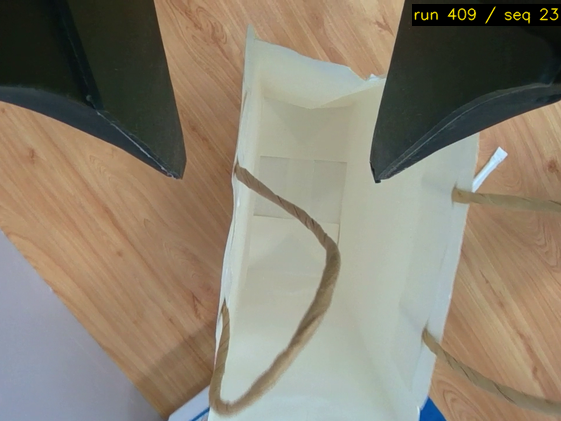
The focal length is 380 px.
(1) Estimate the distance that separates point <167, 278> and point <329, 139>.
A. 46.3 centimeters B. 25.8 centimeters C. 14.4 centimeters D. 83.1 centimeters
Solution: B. 25.8 centimeters
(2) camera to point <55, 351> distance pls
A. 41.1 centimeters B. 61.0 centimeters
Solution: A. 41.1 centimeters
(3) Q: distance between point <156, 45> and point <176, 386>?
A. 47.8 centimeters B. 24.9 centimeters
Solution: A. 47.8 centimeters
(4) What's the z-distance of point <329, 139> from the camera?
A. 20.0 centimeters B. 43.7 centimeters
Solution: B. 43.7 centimeters
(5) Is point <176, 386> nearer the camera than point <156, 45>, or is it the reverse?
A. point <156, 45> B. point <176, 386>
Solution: A. point <156, 45>
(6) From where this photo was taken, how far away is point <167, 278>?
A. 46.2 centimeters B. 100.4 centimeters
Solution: A. 46.2 centimeters
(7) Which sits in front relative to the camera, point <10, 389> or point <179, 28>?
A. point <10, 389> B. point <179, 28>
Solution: A. point <10, 389>
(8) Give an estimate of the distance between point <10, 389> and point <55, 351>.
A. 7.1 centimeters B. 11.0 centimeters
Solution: A. 7.1 centimeters
